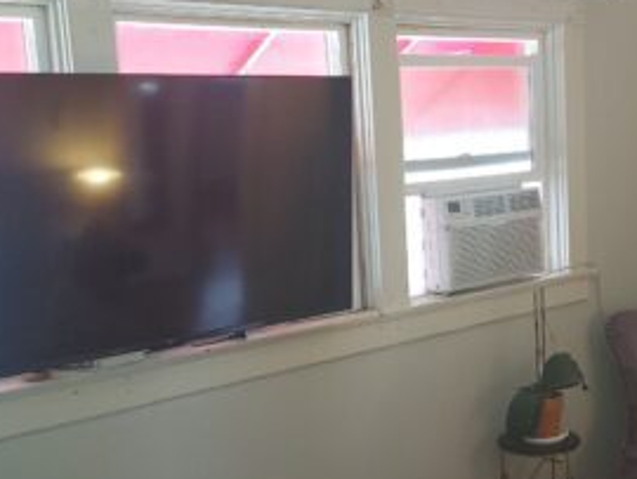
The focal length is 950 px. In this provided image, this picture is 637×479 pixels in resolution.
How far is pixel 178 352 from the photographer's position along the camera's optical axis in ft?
8.60

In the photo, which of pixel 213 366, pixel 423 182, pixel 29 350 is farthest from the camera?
pixel 423 182

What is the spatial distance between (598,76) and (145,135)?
1.91m

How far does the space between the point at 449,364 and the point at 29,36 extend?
1.62 metres

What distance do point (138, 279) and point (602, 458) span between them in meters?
2.17

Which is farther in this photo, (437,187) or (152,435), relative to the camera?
(437,187)

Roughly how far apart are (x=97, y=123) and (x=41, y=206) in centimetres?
23

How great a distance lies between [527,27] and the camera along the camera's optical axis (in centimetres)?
335

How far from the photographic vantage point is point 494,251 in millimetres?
3223

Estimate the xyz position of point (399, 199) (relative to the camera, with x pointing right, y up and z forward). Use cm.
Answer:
(26, 13, 302)

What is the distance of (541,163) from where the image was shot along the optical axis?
11.5 ft

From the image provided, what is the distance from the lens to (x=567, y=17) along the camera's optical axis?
3.40 metres

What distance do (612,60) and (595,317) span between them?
1.00 metres

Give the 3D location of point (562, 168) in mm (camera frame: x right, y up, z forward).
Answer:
(915, 267, 3487)

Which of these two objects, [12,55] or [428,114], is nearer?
[12,55]

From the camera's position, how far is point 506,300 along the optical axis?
10.8 feet

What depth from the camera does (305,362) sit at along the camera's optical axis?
2.83m

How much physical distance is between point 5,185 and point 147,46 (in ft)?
2.18

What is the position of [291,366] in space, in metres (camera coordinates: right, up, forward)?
(-0.07, -0.37, 2.81)

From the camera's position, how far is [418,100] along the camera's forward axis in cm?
321

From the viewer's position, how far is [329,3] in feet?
9.25

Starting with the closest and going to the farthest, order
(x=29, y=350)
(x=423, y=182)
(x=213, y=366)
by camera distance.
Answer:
1. (x=29, y=350)
2. (x=213, y=366)
3. (x=423, y=182)
